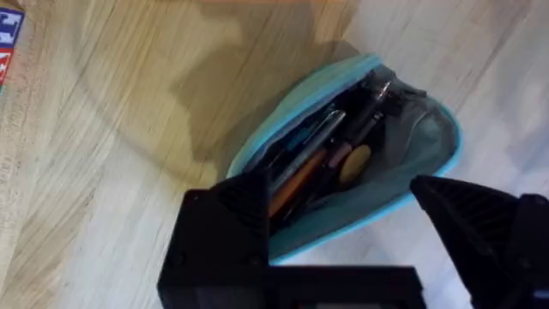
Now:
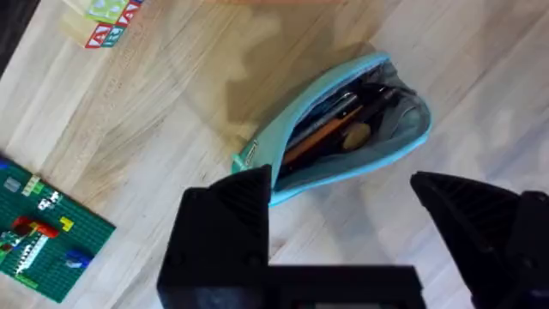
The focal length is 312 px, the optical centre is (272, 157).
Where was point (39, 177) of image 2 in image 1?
out of view
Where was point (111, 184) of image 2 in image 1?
[47, 290]
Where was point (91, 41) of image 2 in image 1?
out of view
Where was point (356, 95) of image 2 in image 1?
[344, 113]
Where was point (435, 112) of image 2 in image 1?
[446, 107]
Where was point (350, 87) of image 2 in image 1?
[335, 104]
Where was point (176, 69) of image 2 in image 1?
[91, 125]
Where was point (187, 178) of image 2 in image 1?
[146, 259]
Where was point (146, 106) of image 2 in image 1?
[64, 183]
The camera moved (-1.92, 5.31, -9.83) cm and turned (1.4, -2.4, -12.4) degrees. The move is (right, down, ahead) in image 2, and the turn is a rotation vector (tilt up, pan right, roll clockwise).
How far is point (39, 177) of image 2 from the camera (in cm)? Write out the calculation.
Same point in image 1: out of view, so can't triangulate
Depth ~ 40.6 cm
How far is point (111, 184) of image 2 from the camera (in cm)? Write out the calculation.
Same point in image 1: (47, 290)
Lens distortion: small
Corrected for the turn = (47, 290) rotated by (-1.4, 2.4, 12.4) degrees = (41, 246)
Parallax in x = 41 - 111 = -70 px
Pixels from centre = 41 - 272 = -231 px
Depth = (focal length * move right - pixels from centre * move ahead) / parallax = (312 * (-1.92) - (-231) * (-9.83)) / (-70) = (-599.04 - 2270.73) / (-70) = -2869.77 / (-70) = 41.0 cm
